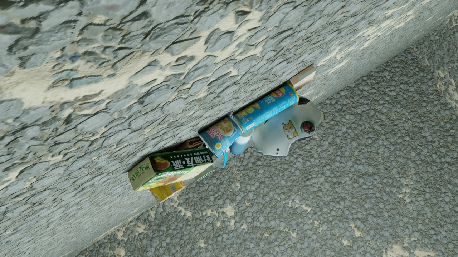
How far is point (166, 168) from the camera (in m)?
0.934
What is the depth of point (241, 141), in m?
1.153
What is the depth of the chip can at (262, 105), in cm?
104.5
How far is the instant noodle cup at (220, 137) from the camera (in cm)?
98.8
